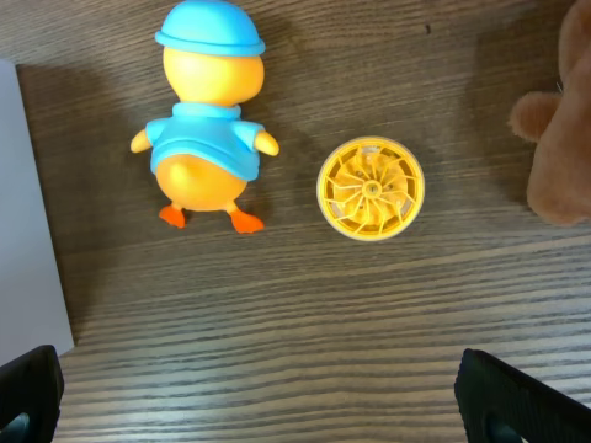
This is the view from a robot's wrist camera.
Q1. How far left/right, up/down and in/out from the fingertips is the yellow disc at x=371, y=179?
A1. 52mm right, 9mm up and 113mm forward.

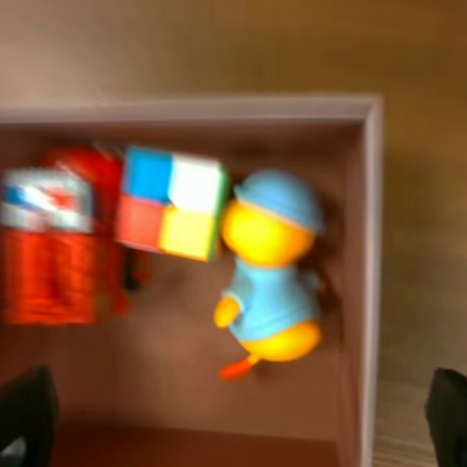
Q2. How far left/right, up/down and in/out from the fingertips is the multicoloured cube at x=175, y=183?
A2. 38mm left, 1mm up and 145mm forward.

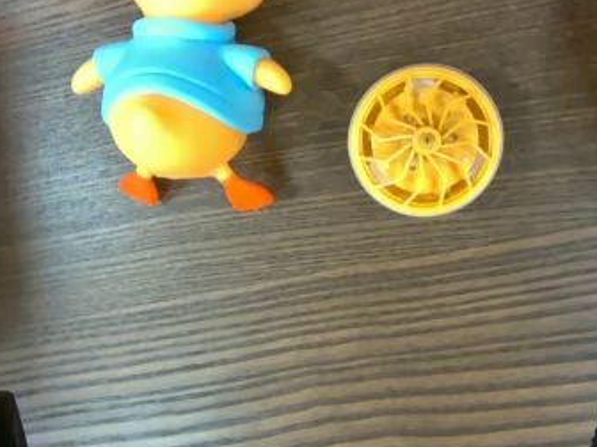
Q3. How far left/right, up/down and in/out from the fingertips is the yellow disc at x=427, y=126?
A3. 37mm right, 17mm up and 114mm forward.

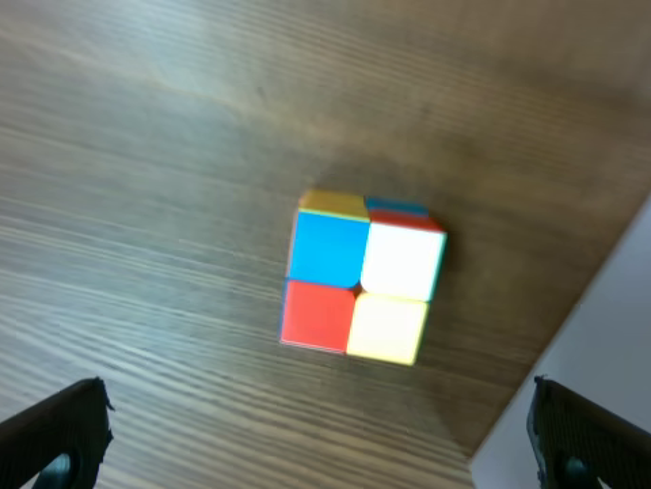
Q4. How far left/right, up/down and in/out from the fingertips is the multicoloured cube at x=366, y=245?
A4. 16mm right, 8mm up and 62mm forward.

